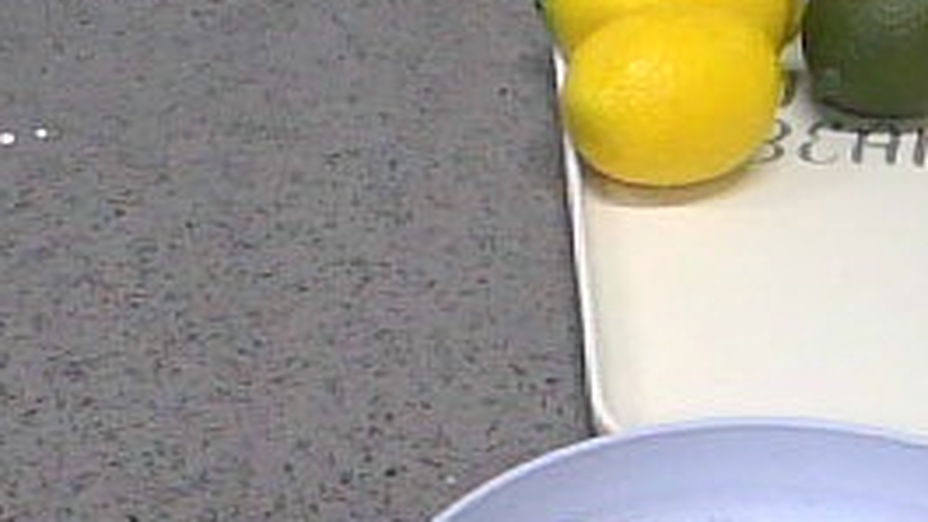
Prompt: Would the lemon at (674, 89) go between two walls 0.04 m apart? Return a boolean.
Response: False

